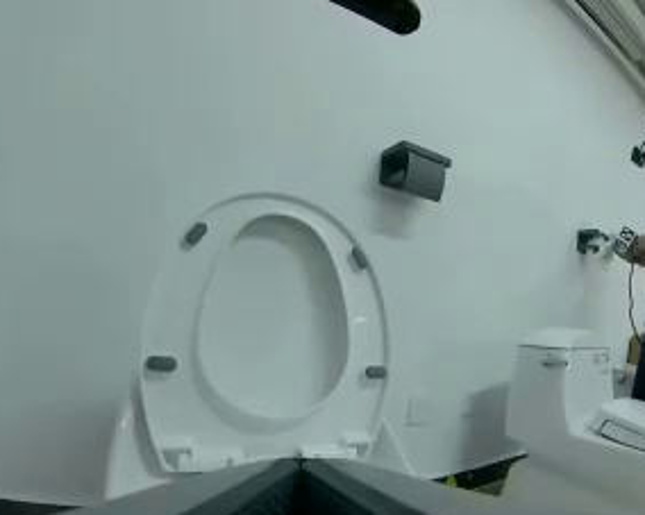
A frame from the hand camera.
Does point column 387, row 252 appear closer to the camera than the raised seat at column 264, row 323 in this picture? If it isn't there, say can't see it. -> no
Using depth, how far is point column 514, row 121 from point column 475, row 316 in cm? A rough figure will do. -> about 74 cm
